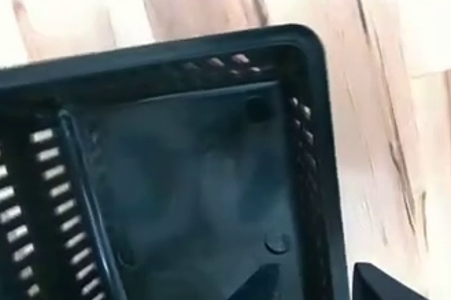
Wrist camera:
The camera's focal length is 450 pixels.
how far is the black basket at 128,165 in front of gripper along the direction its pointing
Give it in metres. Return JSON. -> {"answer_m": 0.076}
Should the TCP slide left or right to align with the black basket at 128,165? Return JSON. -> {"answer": "left"}
